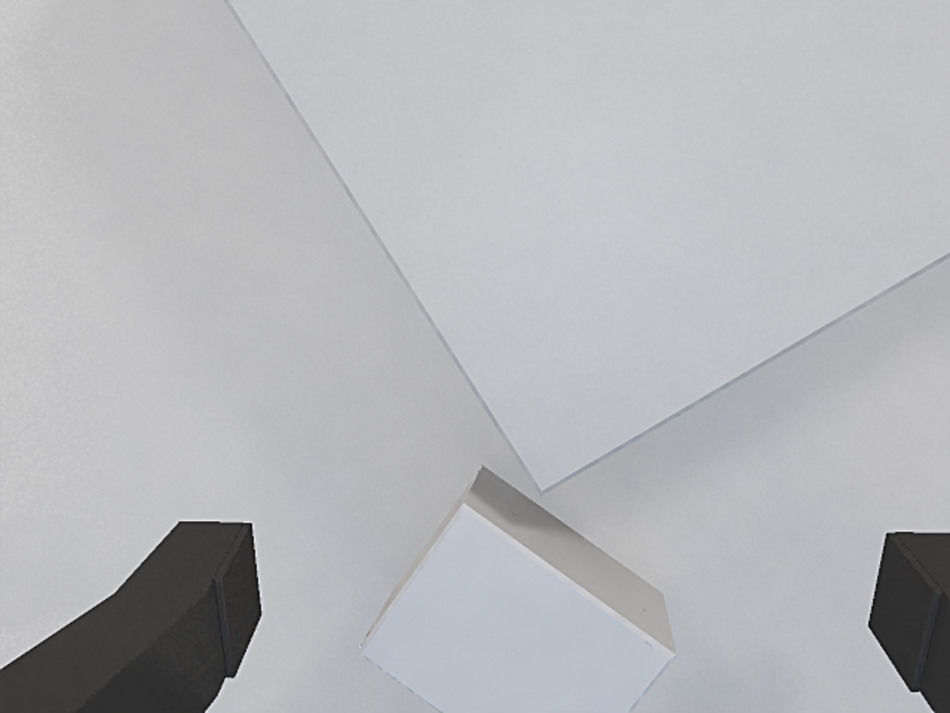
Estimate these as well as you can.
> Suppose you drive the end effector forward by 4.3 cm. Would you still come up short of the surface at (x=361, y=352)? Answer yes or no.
No.
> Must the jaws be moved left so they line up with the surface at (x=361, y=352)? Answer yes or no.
Yes.
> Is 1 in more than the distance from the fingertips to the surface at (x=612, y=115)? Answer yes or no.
No.
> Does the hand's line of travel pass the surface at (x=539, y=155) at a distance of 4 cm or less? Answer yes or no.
No.
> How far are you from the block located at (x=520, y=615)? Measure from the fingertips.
Approximately 1 cm.
